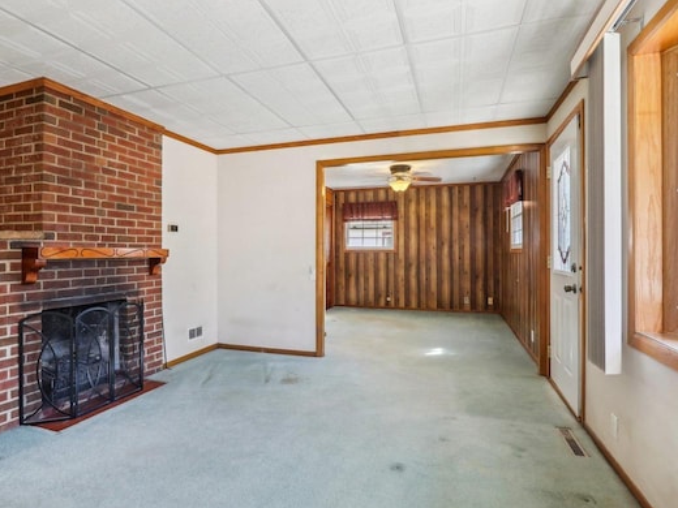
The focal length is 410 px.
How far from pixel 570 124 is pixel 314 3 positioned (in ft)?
6.81

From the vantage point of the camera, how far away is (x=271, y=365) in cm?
415

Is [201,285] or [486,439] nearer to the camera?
[486,439]

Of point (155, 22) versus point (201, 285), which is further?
point (201, 285)

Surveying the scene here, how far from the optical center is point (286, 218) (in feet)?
15.3

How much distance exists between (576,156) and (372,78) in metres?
1.52

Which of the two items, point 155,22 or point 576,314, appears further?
point 576,314

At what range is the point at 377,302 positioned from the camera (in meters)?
8.31

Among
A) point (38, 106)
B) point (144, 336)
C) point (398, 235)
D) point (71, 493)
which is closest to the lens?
point (71, 493)

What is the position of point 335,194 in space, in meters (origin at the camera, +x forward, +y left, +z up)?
(8.60, 0.09, 1.24)

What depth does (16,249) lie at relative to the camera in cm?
262

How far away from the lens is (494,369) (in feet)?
13.5

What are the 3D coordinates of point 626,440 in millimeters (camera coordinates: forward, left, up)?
(2161, -1440, -942)

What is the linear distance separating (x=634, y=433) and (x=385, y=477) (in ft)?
4.00

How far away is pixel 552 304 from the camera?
3.75 meters

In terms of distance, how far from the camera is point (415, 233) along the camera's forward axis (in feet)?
26.7

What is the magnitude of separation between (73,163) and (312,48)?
2023mm

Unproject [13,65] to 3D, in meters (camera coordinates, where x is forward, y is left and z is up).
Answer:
(2.56, 2.13, 1.23)

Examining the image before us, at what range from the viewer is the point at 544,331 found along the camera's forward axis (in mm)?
3895

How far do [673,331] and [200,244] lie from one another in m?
4.07

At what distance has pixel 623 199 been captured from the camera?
2.07m

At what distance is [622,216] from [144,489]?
269 cm

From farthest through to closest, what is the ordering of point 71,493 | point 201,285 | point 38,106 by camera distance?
point 201,285
point 38,106
point 71,493
